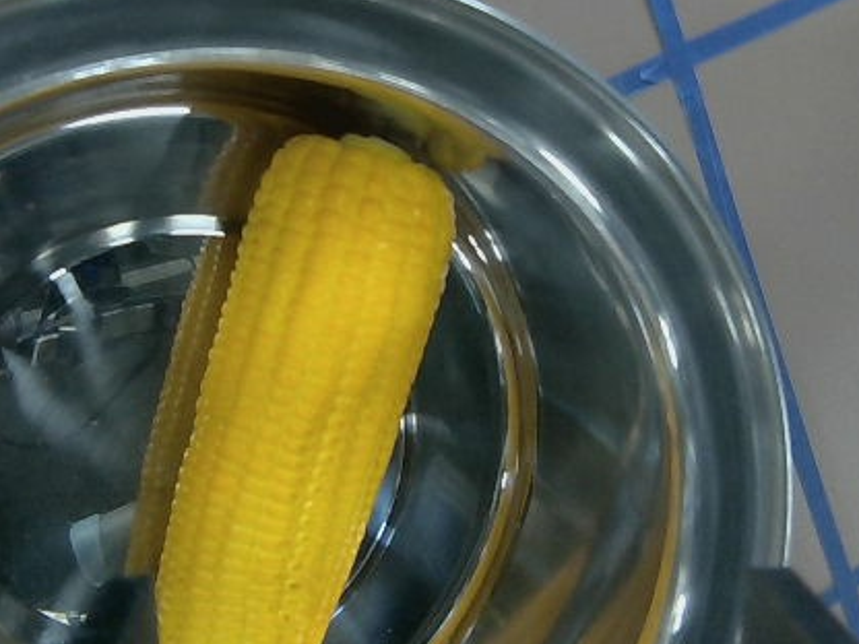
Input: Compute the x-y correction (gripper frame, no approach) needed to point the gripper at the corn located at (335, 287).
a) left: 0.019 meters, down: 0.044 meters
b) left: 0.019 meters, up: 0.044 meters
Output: b
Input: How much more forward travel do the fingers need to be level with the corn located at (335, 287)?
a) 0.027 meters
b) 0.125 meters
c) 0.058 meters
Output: c
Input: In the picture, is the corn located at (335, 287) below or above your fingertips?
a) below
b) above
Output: b
